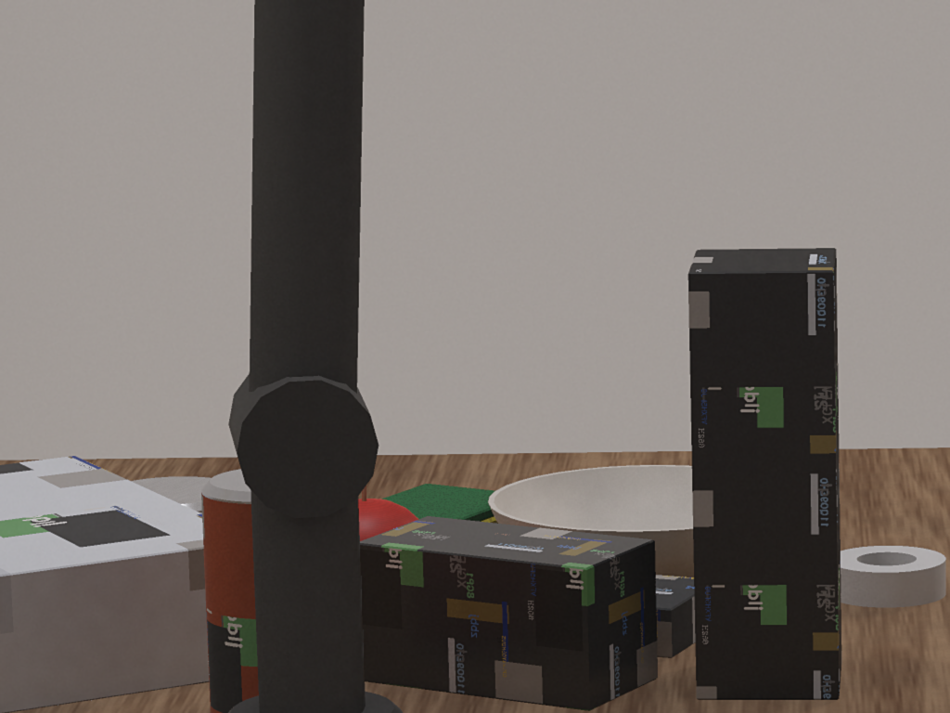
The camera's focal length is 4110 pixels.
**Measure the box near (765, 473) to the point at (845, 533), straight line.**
The direct distance between the box near (765, 473) and the point at (845, 533) works out to 1.3 feet.

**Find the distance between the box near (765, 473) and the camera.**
From where the picture was taken, the box near (765, 473) is about 6.5 feet away.

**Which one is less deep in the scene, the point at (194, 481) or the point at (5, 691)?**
When the point at (194, 481) and the point at (5, 691) are compared by distance to the camera, the closer is the point at (5, 691).

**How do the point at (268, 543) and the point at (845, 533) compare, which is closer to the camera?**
Of the point at (268, 543) and the point at (845, 533), nearest the camera position is the point at (268, 543).

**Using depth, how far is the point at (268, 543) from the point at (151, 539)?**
distance from the point at (268, 543) to the point at (151, 539) is roughly 0.8 feet

